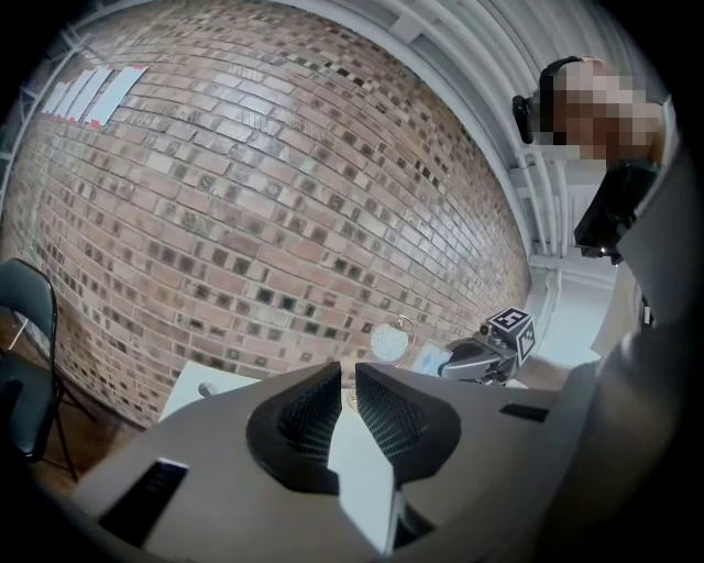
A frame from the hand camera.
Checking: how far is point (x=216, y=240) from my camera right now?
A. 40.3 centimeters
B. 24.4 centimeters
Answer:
A.
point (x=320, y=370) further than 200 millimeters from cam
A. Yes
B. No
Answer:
B.
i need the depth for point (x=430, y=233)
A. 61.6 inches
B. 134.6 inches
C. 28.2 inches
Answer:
C.
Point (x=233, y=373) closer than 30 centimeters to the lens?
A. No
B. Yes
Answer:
A.
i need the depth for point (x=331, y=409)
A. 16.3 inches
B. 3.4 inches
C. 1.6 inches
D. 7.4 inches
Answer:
B.
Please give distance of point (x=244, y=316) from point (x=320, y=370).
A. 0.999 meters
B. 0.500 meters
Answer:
B.
